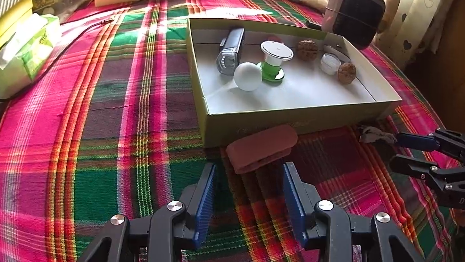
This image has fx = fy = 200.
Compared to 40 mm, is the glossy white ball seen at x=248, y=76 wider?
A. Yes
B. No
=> B. No
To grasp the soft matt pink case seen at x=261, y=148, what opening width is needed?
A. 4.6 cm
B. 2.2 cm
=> B. 2.2 cm
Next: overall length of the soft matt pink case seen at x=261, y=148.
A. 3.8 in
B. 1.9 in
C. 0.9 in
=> B. 1.9 in
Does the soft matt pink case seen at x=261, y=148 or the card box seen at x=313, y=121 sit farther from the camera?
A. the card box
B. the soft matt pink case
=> A. the card box
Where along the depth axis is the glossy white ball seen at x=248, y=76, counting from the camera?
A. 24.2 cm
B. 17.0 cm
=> B. 17.0 cm
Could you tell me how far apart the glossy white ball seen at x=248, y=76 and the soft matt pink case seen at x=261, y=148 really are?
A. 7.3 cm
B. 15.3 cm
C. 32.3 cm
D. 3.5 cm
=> A. 7.3 cm
